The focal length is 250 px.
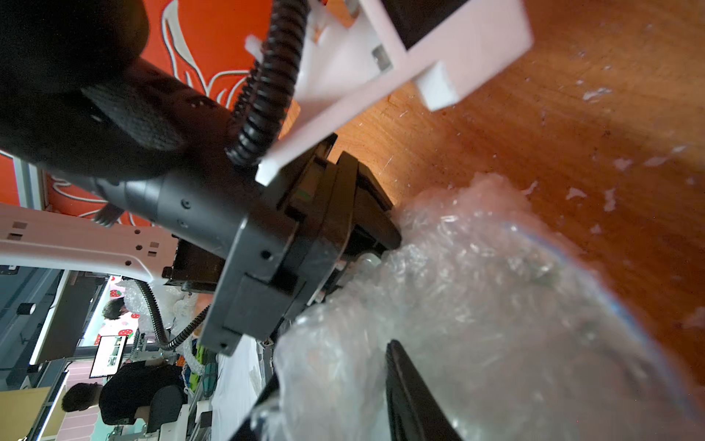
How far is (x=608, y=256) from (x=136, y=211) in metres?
0.186

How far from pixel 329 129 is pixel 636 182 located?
0.117 m

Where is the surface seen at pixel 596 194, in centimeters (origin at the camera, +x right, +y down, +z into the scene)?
(10.4, -0.9, 10.2)

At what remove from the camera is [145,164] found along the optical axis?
87 millimetres

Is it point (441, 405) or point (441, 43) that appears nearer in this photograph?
point (441, 43)

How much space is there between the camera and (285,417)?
6.9 centimetres

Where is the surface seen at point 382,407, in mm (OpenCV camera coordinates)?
(13, 63, 87)

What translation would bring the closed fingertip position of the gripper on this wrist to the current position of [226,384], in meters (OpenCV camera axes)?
(-0.279, 0.315, 0.481)

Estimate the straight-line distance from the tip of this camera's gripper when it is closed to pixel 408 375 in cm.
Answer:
2.8

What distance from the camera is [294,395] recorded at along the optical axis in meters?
0.076

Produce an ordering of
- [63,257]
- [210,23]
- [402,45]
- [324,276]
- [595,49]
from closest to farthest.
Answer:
[402,45]
[324,276]
[595,49]
[63,257]
[210,23]

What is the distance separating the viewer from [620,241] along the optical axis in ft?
0.307

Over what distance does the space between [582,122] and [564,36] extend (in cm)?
4.6

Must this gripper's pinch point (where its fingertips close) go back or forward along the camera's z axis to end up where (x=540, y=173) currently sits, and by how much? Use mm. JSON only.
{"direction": "forward", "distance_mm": 25}

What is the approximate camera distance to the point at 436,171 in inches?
6.88

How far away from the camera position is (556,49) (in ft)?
0.408

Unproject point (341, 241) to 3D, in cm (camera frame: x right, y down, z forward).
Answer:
(-0.1, 0.8, 8.5)

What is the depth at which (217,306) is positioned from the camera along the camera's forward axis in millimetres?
89

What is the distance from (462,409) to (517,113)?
0.449 feet

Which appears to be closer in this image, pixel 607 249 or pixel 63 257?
pixel 607 249

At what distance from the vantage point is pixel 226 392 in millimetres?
565

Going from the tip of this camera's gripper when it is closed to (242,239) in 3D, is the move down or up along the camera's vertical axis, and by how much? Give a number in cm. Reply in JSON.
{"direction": "up", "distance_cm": 4.4}

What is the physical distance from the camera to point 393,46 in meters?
0.063

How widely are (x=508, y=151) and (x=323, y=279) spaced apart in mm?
121

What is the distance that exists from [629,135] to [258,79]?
0.456 ft

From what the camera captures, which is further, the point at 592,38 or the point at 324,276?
the point at 592,38

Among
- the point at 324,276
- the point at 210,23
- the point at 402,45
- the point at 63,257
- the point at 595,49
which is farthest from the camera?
the point at 210,23
